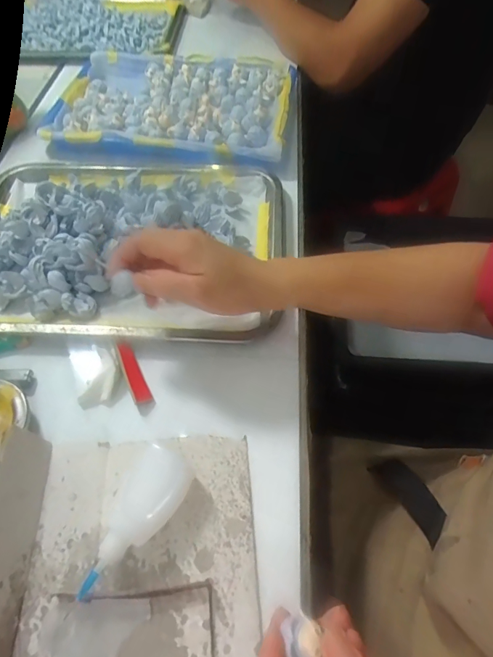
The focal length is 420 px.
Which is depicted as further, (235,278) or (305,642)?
(235,278)

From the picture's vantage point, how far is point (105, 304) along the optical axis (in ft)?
1.391

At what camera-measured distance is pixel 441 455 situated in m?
0.447

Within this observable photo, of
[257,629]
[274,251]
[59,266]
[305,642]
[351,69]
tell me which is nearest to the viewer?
[305,642]

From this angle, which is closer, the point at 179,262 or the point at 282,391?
the point at 179,262

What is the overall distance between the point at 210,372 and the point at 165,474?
10.8cm

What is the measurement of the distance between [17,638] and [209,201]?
0.433 m

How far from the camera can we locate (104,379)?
0.364 m

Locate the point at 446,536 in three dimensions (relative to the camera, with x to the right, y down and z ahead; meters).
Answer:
(0.127, 0.134, 0.265)

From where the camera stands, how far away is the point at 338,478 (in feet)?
1.495

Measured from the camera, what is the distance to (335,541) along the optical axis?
40.4 centimetres

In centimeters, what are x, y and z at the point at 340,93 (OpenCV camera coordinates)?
(19.2, -48.3, 88.3)

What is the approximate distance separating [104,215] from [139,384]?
200 millimetres

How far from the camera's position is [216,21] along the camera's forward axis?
34.76 inches

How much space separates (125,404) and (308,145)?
0.874 m

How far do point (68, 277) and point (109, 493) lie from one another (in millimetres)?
213

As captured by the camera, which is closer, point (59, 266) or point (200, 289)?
point (200, 289)

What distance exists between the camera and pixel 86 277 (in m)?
0.412

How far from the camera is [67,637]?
0.254m

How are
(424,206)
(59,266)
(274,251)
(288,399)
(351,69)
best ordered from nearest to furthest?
(288,399) → (59,266) → (274,251) → (351,69) → (424,206)

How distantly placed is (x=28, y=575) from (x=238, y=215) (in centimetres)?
39.3

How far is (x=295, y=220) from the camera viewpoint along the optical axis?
20.13 inches

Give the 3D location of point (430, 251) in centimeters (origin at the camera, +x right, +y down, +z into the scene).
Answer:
(15.4, -6.4, 35.7)
